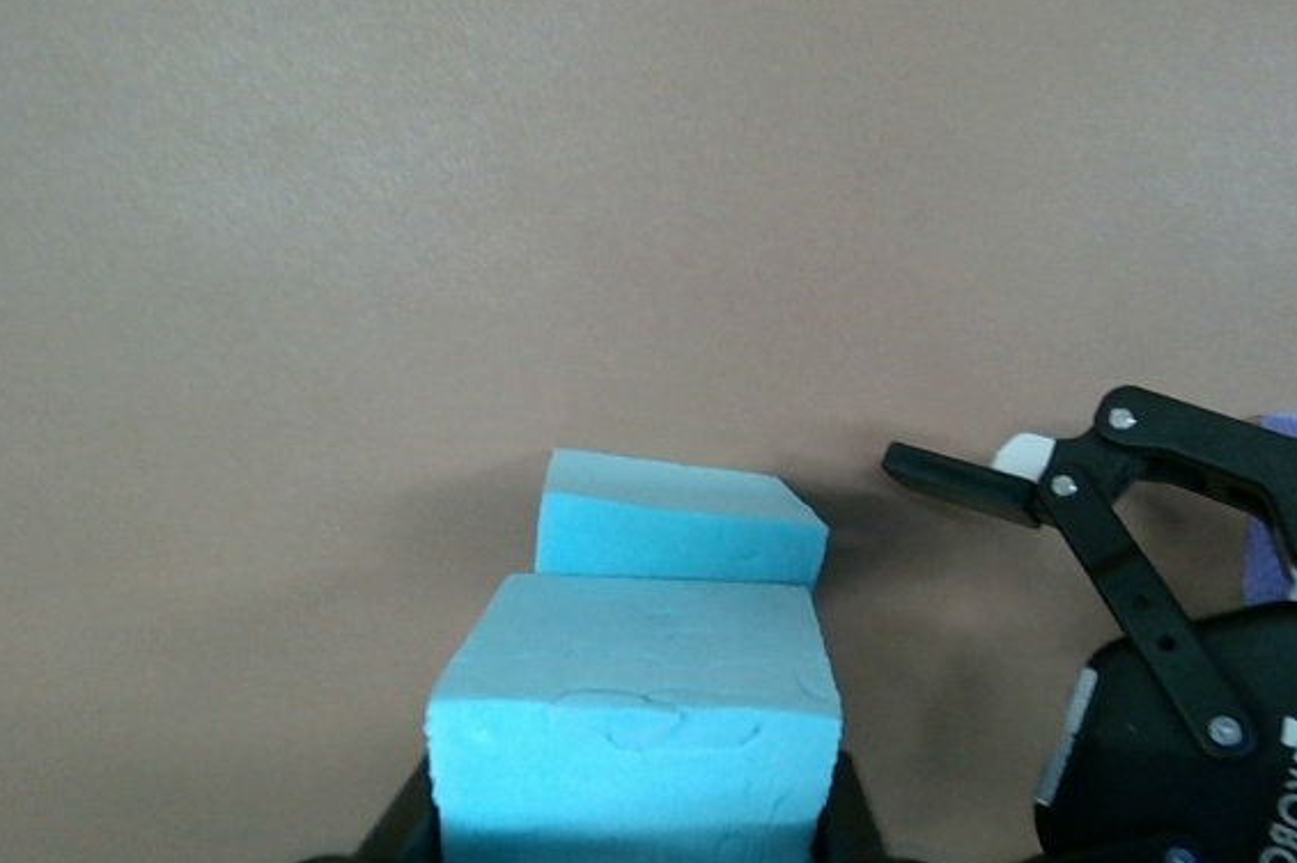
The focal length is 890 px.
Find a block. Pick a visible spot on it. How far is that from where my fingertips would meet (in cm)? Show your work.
Where the fingertips would meet: pixel (640, 793), depth ≈ 16.4 cm
Block: pixel (620, 517), depth ≈ 18.2 cm
Ahead = object depth − fingertip depth = 18.2 − 16.4 = 1.8 cm
Right of the fingertips ≈ -0.5 cm
Down from the fingertips ≈ -5.0 cm
Straight-line distance = √(ahead² + right² + down²) = √(1.8² + (-0.5)² + (-5.0)²) = 5.3 cm
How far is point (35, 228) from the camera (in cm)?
21.9
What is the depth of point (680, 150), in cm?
23.4
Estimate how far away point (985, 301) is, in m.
0.25
